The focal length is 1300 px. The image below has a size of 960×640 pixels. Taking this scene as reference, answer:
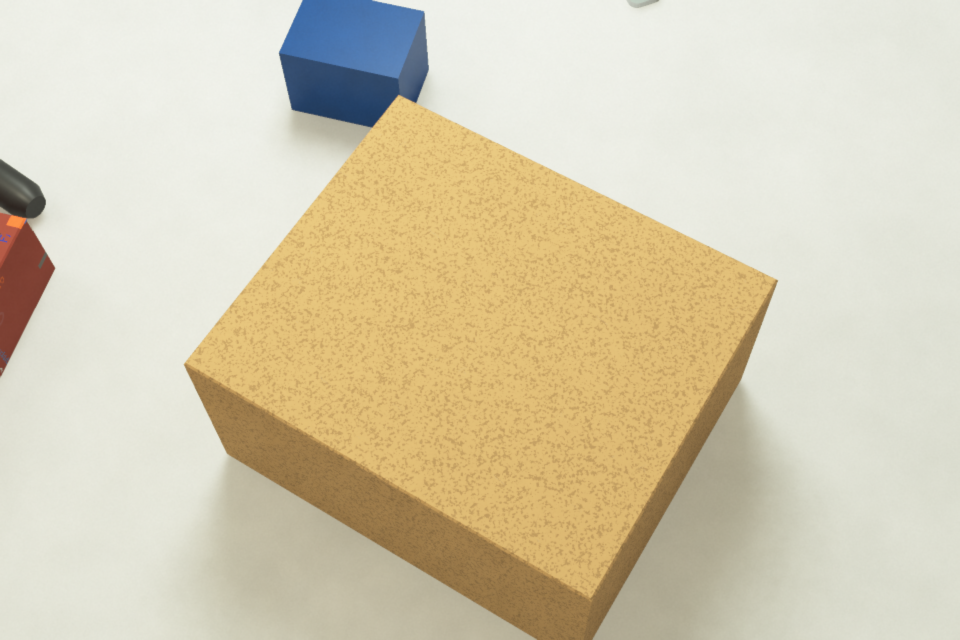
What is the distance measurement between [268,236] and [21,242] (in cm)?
11.0

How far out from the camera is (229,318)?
49.0cm

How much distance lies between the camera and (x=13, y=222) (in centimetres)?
56.5

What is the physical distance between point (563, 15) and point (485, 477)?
30.7 cm

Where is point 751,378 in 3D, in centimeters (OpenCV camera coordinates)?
(12.0, 2.6, 57.3)

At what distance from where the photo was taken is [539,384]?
475 mm

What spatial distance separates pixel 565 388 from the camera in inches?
18.67

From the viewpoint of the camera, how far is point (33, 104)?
651 millimetres

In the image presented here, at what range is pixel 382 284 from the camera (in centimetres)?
49.6

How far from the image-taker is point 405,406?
472mm

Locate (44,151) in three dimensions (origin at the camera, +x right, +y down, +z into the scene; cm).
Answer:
(-21.4, -8.3, 63.7)

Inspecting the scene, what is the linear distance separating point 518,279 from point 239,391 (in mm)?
113

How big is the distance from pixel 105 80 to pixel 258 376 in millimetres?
253

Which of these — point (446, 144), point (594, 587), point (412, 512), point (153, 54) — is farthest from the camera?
point (153, 54)

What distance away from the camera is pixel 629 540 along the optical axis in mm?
455

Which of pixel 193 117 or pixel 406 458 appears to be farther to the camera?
pixel 193 117

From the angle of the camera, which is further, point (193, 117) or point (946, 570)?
point (193, 117)
